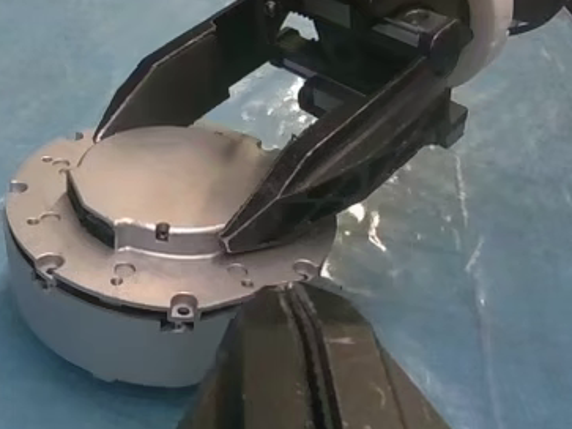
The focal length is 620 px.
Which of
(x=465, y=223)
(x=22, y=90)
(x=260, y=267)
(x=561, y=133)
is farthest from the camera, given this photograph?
(x=561, y=133)

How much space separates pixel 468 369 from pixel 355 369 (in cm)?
13.1

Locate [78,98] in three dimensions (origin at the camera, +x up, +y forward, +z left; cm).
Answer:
(5.9, 30.7, 10.5)

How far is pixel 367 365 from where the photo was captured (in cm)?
7.3

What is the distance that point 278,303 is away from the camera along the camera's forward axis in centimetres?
8.7

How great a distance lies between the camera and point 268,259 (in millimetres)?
158

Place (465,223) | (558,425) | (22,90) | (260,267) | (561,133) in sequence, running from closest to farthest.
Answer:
(260,267) → (558,425) → (465,223) → (22,90) → (561,133)

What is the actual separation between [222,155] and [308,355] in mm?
116

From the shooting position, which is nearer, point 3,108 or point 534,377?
point 534,377

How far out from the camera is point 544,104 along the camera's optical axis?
1.240 feet

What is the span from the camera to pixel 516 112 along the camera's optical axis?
1.193ft

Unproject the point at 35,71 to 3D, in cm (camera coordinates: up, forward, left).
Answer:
(7.8, 32.8, 13.6)

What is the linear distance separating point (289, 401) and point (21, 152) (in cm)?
22.6

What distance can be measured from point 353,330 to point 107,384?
109mm

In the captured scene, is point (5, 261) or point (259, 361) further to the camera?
point (5, 261)

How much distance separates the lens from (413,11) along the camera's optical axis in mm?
177

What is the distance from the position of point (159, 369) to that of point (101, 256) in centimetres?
3.2

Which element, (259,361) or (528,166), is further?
(528,166)

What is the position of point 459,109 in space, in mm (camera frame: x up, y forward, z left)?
(30, 187, -49)

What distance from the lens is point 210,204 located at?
163mm

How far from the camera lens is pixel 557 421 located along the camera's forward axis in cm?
17.9

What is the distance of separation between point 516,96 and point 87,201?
0.987ft

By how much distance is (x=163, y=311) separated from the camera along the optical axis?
0.142 metres
